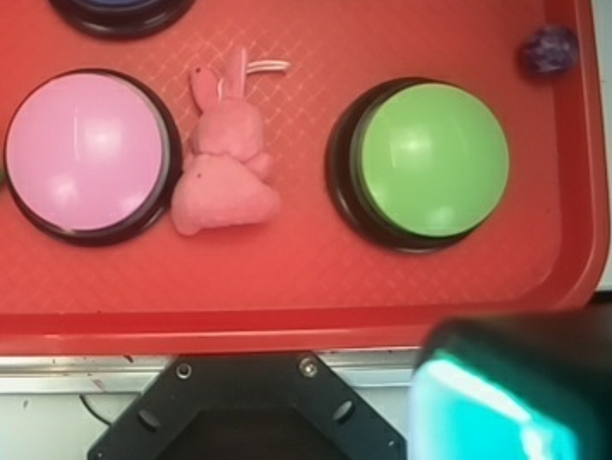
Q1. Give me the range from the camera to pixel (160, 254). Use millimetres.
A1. Roughly 279 mm

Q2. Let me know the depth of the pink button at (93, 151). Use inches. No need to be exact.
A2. Roughly 9 in

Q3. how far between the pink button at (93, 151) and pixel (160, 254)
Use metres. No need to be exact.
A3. Roughly 0.07 m

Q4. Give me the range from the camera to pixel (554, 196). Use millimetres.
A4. Roughly 321 mm

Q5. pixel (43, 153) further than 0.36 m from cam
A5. No

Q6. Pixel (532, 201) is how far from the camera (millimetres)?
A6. Roughly 318 mm

